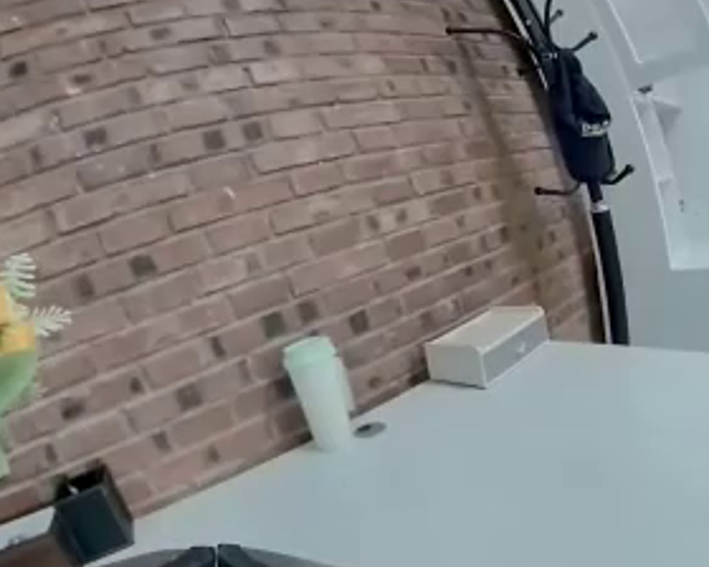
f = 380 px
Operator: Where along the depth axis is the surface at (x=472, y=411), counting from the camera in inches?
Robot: ~26.1 in
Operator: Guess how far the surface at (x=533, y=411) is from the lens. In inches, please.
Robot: ~24.1 in
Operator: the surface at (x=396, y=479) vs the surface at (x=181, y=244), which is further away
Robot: The surface at (x=181, y=244)
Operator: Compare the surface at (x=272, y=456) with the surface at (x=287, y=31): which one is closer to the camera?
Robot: The surface at (x=272, y=456)
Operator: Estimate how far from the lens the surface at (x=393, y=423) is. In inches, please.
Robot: ~26.6 in
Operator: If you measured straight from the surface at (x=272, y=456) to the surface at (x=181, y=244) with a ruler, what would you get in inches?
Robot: ~16.5 in
